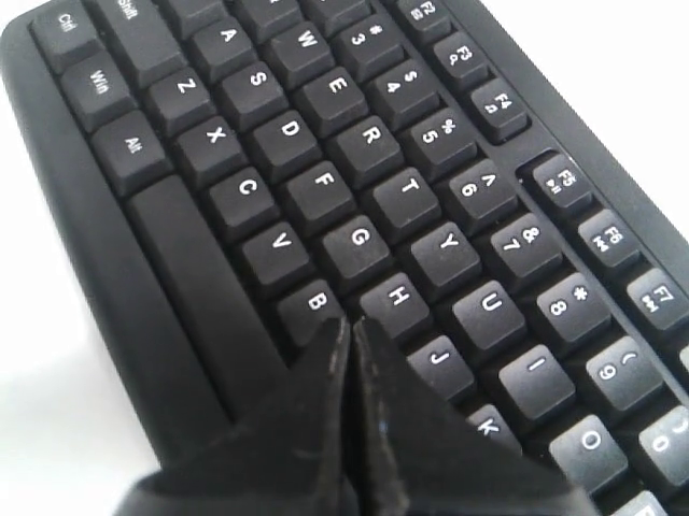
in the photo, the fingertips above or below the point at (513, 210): below
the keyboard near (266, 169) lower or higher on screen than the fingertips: higher
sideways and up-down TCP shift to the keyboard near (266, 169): left 23 millimeters; up 39 millimeters
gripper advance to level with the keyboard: 45 millimeters
